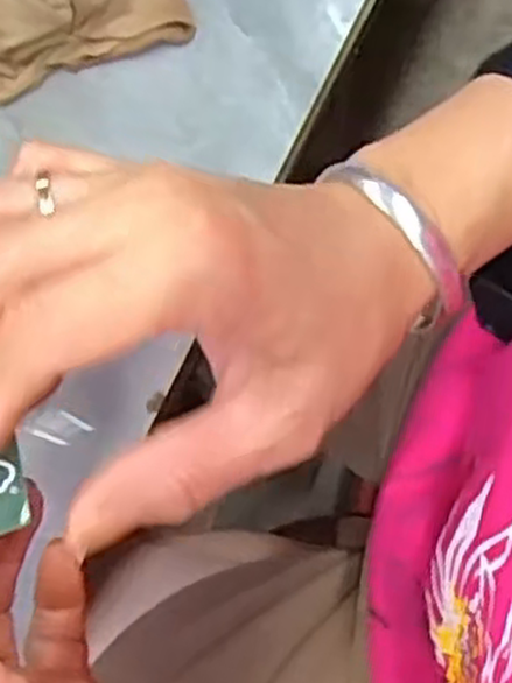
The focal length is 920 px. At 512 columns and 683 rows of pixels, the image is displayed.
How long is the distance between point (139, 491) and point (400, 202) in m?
0.111

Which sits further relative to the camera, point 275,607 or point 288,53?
point 275,607

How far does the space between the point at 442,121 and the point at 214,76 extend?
171 mm

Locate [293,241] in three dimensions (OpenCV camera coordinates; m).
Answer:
(0.010, -0.026, 0.237)

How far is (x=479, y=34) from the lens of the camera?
3.899 ft

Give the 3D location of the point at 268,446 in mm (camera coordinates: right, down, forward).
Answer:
(4, 27, 242)

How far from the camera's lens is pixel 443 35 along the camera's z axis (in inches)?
46.29

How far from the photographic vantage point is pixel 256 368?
0.243 m

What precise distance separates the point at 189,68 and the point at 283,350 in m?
0.231

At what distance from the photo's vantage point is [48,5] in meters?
0.401

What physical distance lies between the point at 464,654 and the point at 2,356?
177 millimetres

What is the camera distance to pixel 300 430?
24.5cm

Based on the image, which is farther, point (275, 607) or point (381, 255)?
point (275, 607)

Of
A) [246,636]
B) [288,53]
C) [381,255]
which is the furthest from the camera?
[246,636]

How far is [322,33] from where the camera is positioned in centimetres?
42.9

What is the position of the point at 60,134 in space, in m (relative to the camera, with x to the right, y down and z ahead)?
(-0.089, -0.096, 0.424)

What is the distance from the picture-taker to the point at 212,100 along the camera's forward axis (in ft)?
1.396

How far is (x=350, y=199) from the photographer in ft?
0.877

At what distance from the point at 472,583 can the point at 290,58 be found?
25.7 cm

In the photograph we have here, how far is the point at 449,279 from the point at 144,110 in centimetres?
21.0

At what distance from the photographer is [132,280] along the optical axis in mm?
219

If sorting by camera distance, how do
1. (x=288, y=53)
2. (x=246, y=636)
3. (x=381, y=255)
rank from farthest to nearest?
(x=246, y=636) → (x=288, y=53) → (x=381, y=255)

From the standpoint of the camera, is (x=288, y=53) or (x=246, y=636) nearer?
(x=288, y=53)
